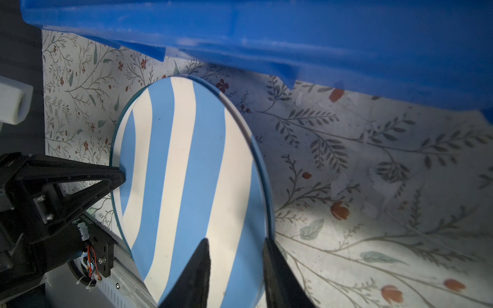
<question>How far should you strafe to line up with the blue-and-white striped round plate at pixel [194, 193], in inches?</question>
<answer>1.4 in left</answer>
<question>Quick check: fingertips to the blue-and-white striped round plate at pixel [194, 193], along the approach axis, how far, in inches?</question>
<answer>approximately 2.2 in</answer>
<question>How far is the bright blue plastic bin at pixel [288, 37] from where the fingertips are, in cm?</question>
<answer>approximately 9.3 cm</answer>
